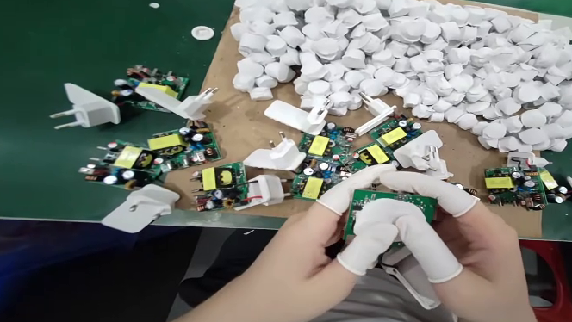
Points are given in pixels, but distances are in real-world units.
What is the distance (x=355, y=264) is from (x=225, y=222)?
0.162 m

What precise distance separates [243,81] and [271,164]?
0.359ft

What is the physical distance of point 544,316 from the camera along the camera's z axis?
1.886ft

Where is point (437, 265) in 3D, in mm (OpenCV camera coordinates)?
(80, 75, 134)

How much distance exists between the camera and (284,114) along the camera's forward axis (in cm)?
25.0

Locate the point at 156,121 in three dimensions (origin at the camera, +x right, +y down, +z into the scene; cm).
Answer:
(-12.3, -5.4, 31.6)

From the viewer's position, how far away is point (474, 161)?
251 mm

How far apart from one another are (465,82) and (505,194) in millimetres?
157

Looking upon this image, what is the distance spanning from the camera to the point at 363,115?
27.6 centimetres

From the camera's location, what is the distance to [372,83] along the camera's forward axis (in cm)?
25.1

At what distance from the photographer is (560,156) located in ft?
0.786

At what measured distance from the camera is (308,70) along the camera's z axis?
24.2 cm

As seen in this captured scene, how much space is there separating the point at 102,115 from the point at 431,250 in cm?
30.6

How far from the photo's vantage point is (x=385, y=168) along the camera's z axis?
0.572ft

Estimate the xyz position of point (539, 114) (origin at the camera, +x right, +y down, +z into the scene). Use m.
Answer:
(0.250, -0.061, 0.210)

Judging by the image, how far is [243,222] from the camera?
0.922 ft

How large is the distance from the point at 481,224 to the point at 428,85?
0.611 ft
